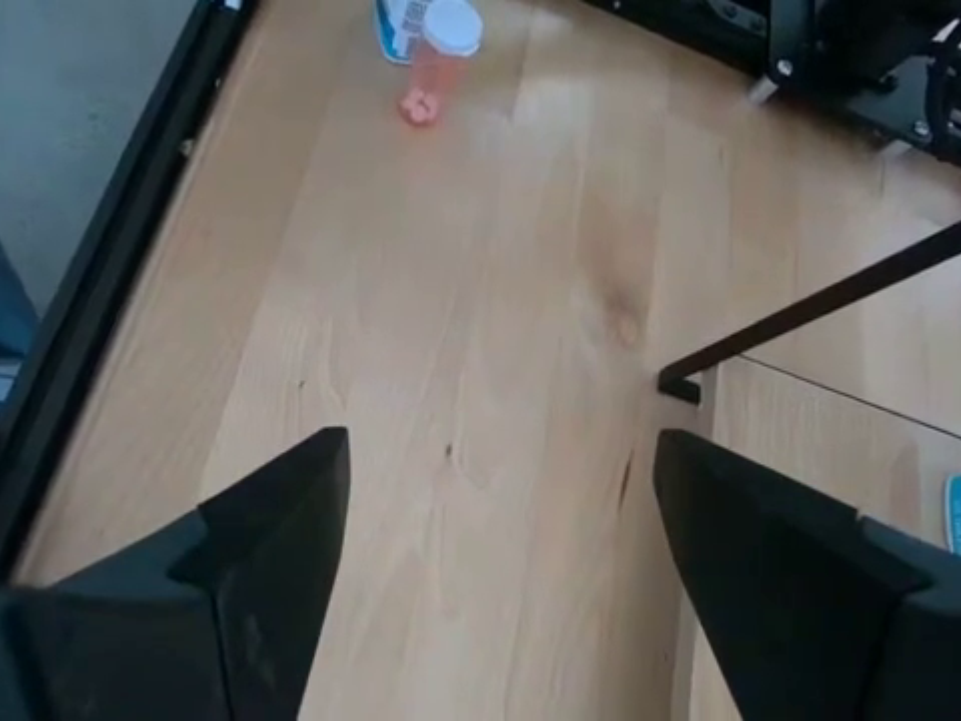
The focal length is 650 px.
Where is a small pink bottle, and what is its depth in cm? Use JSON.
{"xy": [447, 47], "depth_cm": 28.4}
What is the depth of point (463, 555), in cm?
27.5
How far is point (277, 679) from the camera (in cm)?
7.5
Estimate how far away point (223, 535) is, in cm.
6.9
